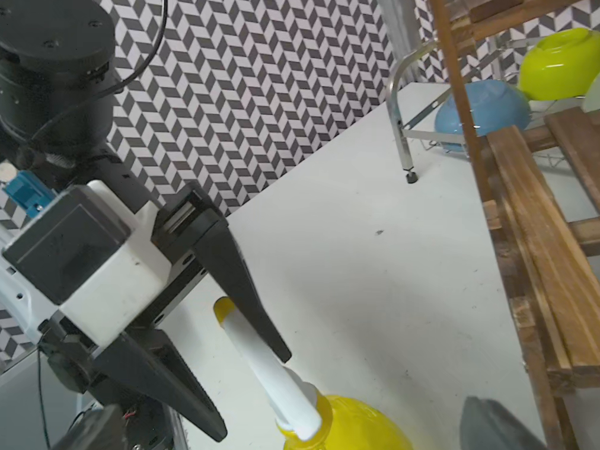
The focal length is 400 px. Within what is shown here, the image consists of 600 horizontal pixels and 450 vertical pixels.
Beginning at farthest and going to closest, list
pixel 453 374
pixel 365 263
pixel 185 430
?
1. pixel 365 263
2. pixel 185 430
3. pixel 453 374

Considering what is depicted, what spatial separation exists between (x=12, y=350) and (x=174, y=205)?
0.669 meters

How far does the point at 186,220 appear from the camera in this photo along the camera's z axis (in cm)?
20.9

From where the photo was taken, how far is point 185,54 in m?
0.676

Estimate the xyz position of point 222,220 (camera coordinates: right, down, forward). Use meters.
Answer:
(-0.042, -0.002, 0.208)

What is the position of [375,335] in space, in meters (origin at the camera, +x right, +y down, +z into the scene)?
(0.071, 0.099, 0.411)

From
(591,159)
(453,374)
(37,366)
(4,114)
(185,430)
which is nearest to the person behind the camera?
(4,114)

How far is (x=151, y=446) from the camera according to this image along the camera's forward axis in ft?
1.318

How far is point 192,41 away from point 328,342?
21.02 inches

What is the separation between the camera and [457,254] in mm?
448

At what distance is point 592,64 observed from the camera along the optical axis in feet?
1.599

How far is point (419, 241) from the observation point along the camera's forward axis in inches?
19.02

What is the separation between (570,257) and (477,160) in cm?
7.2

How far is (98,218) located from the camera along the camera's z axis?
125mm

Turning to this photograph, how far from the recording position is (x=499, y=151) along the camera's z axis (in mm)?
308

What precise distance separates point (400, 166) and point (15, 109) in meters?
0.522

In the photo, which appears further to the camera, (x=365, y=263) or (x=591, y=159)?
(x=365, y=263)

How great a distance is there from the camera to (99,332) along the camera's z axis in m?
0.130

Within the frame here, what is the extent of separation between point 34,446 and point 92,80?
18.96 inches

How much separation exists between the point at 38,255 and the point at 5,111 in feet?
0.364

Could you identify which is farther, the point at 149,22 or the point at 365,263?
the point at 149,22

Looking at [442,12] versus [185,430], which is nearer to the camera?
[442,12]

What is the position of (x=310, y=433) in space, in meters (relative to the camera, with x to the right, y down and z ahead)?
(0.004, 0.115, 0.250)
